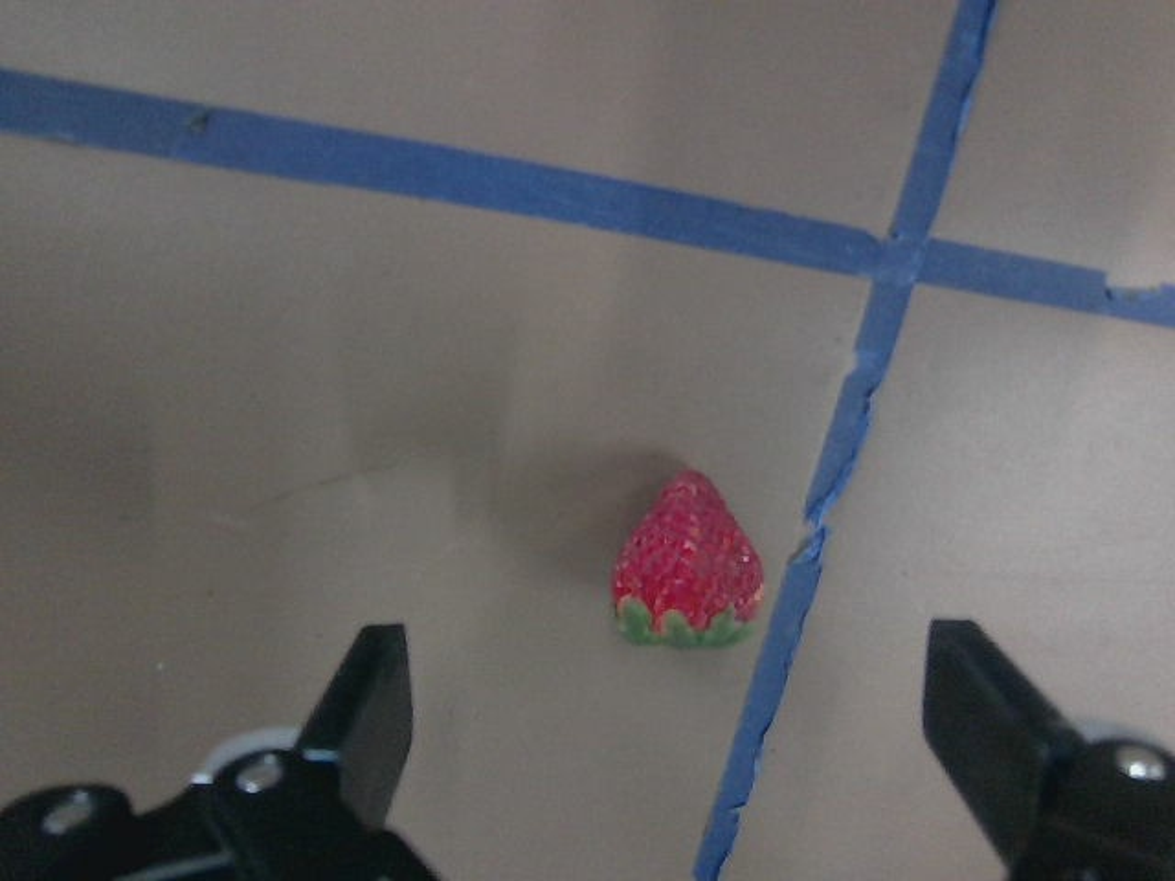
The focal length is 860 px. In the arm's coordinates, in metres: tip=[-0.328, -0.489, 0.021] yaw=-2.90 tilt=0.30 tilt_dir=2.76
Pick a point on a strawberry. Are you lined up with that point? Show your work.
Strawberry: pixel (687, 579)
Spot straight below the gripper: (649, 616)
Gap right in the image ≈ 0.008 m
Gap up in the image ≈ 0.007 m
Image right, in the arm's axes = (cos(yaw), sin(yaw)) = (cos(-2.90), sin(-2.90)) = (-0.971, -0.239)
Image up, in the arm's axes = (-sin(yaw), cos(yaw)) = (0.239, -0.971)
Move = gap right × image right + gap up × image up = 0.008 × (-0.971, -0.239) + 0.007 × (0.239, -0.971) = (-0.006, -0.009) m
Goal = tip + move = (-0.328, -0.489) + (-0.006, -0.009) = (-0.334, -0.498) m
Distance to move = √((-0.006)² + (-0.009)²) = 0.011 m
Lined up (within 0.02 m)? 0.011 < 0.02, so yes
